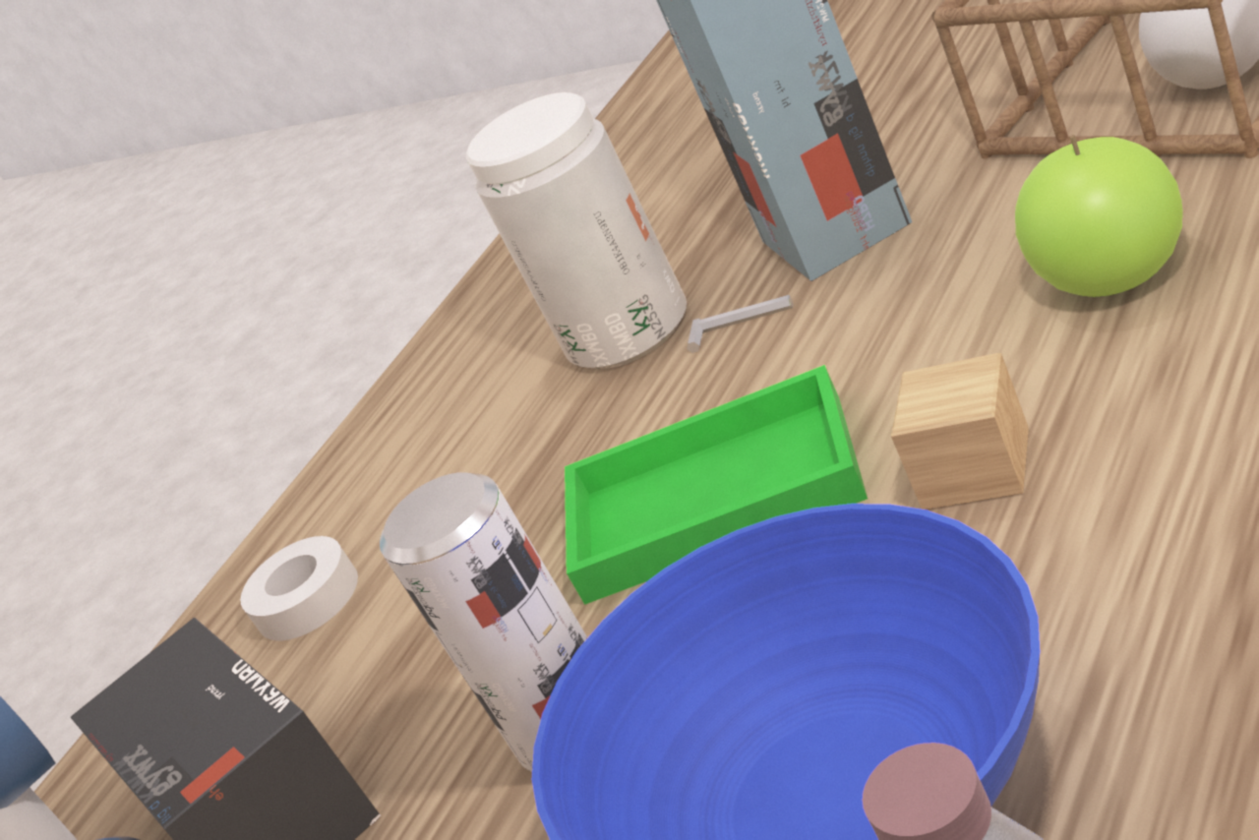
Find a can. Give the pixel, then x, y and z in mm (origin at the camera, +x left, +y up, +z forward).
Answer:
(485, 598), at (57, -71, 654)

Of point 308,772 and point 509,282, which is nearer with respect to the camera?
point 308,772

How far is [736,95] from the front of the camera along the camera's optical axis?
2.929ft

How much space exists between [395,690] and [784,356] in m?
0.276

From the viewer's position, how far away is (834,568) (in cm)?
67.7

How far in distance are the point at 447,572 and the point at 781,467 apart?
229 mm

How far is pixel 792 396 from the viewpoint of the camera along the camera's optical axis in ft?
2.767

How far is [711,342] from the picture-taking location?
94.8 centimetres

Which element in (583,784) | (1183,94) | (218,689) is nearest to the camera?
(583,784)

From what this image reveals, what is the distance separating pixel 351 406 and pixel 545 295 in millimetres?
2119

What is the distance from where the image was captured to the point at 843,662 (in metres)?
0.675

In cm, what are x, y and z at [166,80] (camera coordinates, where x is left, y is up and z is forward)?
(129.7, 95.3, 464.3)

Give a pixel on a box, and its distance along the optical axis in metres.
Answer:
(221, 749), 0.705 metres

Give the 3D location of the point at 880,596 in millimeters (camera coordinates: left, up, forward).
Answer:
(-101, -71, 668)

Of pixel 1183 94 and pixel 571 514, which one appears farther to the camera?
pixel 1183 94

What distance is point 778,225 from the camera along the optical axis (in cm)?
95.5

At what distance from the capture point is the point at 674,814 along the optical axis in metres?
0.646

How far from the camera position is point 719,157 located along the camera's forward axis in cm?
114.2

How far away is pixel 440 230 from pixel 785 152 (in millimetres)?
2643
